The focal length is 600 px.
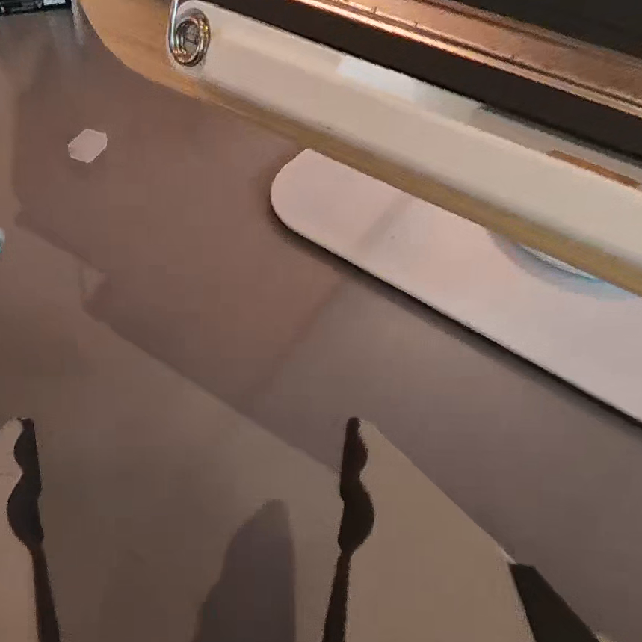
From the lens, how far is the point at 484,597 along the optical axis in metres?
0.083

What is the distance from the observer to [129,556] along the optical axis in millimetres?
161

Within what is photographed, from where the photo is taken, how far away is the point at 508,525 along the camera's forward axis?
187 millimetres

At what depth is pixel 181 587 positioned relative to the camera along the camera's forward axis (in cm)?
15.7

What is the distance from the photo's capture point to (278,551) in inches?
6.69

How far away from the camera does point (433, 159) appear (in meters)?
0.145

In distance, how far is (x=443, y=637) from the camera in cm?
7.5

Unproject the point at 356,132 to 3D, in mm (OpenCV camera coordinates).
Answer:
(5, -38, 151)

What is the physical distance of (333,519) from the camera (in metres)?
0.180

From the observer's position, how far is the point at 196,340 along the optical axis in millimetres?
222
